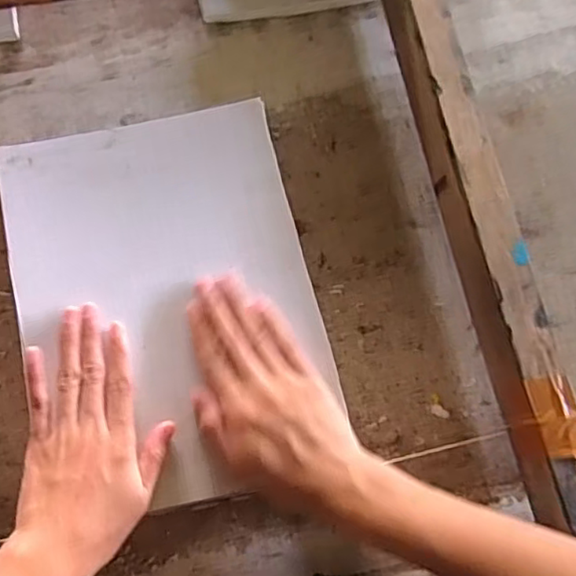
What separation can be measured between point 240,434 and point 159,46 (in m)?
0.31

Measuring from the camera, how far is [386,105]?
50.9 cm

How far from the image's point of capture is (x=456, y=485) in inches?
17.50

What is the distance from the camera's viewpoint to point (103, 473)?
14.09 inches

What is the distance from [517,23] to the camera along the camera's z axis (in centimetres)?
55.5

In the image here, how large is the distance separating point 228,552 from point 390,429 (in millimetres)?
138

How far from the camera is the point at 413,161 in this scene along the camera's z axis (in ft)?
1.64

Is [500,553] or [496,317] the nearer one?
[500,553]

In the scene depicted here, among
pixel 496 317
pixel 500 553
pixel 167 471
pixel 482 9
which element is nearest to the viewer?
pixel 500 553

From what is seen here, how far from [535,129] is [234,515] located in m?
0.37

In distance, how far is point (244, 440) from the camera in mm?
381

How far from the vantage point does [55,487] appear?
1.130 ft

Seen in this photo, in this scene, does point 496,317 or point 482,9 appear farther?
point 482,9

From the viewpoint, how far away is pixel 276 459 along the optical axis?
0.38 metres

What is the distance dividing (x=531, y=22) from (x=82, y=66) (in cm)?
36.9

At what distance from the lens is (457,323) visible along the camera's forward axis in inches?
18.57

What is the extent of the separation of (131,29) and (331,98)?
170mm

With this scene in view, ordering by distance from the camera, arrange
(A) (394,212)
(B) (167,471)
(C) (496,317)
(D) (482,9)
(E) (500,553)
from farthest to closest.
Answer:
(D) (482,9)
(A) (394,212)
(C) (496,317)
(B) (167,471)
(E) (500,553)

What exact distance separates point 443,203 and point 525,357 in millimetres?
120

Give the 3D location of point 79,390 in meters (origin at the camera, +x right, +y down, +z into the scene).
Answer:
(-0.136, 0.066, 0.377)

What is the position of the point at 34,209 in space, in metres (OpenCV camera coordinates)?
(-0.182, -0.056, 0.410)

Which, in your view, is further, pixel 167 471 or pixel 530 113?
pixel 530 113

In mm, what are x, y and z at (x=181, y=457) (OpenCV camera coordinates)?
(-73, 112, 396)
